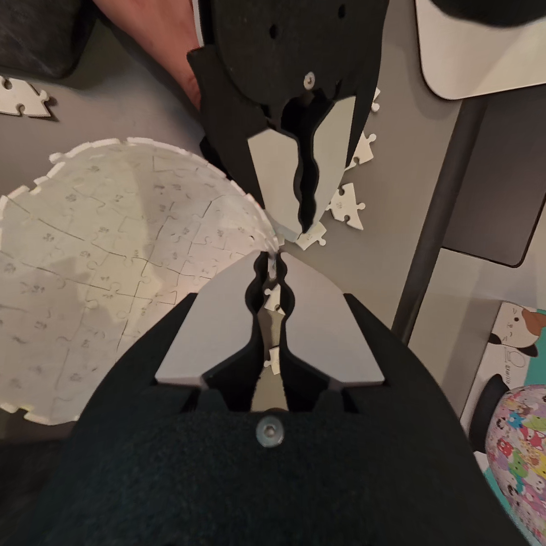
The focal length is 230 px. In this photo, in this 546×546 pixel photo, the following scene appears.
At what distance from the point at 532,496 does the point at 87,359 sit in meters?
0.339

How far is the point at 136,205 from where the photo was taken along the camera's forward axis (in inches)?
5.59

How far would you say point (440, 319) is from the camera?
227 millimetres

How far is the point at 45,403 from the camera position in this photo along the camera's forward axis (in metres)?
0.101

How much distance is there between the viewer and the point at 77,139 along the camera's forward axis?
165mm

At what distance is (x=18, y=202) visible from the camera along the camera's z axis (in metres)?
0.100

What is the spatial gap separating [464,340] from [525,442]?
85mm

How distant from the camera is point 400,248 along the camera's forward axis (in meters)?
0.211

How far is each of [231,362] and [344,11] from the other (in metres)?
0.135

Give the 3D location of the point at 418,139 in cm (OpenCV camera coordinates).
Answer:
(12.6, -11.6, 19.8)

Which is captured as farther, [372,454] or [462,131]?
[462,131]

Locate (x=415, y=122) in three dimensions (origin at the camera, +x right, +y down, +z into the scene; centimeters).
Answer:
(12.1, -12.9, 19.6)

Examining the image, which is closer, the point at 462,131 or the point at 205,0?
the point at 205,0

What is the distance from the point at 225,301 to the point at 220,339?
0.018 metres

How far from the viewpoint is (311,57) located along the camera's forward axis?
0.092m

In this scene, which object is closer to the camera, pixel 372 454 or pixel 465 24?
pixel 372 454

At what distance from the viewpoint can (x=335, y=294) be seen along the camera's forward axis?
94 millimetres

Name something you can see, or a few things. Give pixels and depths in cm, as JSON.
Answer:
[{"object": "shell", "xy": [118, 251], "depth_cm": 15.4}, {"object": "box", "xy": [514, 393], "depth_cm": 20.7}]
